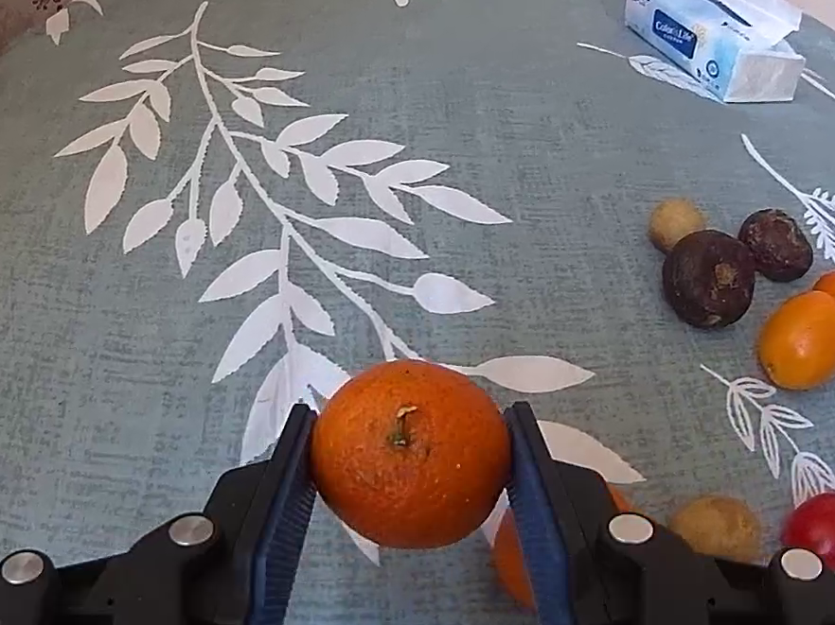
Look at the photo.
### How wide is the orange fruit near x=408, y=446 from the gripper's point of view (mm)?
36 millimetres.

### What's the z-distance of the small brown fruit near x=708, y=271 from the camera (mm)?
207 millimetres.

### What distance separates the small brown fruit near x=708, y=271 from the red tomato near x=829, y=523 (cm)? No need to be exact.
11 centimetres.

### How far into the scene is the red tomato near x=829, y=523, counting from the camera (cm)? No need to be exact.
14 centimetres.

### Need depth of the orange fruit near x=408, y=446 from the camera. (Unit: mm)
97 millimetres.

